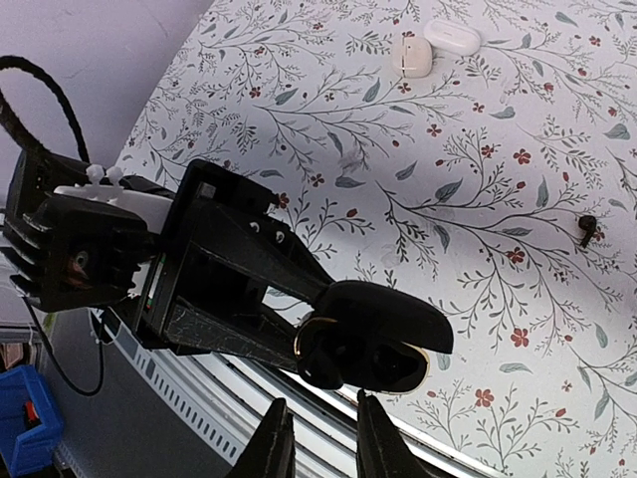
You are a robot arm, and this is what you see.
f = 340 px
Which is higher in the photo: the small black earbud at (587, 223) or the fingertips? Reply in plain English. In the photo, the small black earbud at (587, 223) appears higher than the fingertips.
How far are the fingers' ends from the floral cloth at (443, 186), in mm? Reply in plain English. 262mm, roughly.
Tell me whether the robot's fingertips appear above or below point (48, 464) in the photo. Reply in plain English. In the photo, the robot's fingertips are above point (48, 464).
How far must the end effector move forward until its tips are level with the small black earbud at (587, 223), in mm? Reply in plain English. Close to 160mm.
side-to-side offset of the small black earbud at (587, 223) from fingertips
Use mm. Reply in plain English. My estimate is 242mm right.
